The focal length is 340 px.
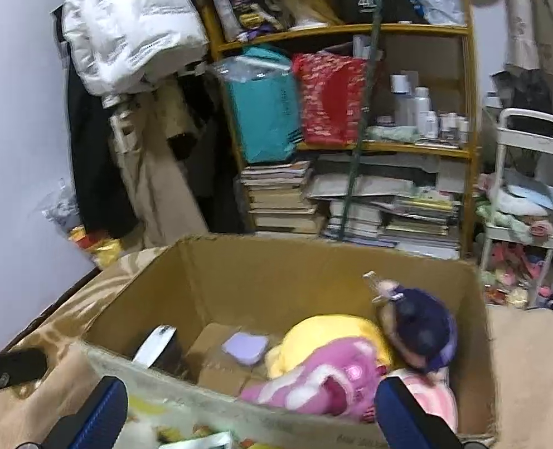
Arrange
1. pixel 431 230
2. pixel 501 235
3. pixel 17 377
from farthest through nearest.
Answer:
pixel 431 230
pixel 501 235
pixel 17 377

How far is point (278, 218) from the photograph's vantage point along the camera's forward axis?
1.077 metres

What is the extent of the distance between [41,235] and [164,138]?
0.551 metres

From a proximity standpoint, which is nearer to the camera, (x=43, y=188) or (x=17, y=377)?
(x=17, y=377)

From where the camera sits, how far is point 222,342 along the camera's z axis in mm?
312

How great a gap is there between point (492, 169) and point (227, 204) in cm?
84.4

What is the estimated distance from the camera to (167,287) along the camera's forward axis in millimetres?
278

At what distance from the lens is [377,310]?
26.0cm

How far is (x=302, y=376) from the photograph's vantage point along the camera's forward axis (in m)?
0.185

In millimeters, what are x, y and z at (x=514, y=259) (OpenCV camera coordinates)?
(751, 71, 892)

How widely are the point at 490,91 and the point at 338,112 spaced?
0.534 m

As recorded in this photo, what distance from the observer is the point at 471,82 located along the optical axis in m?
0.681

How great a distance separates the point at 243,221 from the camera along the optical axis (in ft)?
3.837

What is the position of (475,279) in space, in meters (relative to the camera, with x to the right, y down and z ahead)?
(0.135, 0.031, 0.203)

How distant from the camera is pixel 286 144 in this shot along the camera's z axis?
940 mm

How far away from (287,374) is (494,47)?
1.122 metres

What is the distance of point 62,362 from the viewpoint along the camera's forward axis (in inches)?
12.69

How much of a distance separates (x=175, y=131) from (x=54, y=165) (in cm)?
45.8

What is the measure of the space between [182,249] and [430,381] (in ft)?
0.738

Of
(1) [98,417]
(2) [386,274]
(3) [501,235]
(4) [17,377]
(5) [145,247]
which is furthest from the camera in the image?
(5) [145,247]

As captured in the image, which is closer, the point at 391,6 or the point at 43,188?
the point at 391,6

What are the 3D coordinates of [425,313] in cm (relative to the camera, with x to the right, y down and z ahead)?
(8.4, 4.7, 17.6)

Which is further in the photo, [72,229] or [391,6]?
[72,229]
